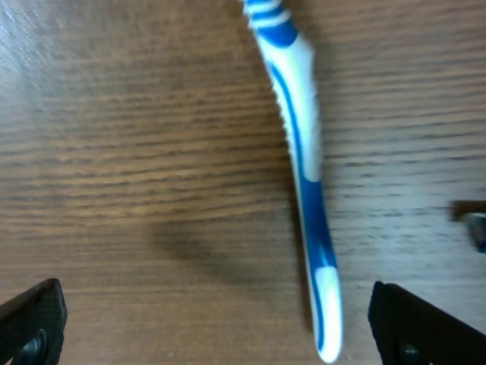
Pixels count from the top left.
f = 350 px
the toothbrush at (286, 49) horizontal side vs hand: Right.
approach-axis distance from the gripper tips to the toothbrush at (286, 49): 0.017 meters.
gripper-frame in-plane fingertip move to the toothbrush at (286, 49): Right by 0.015 meters / up by 0.062 meters.
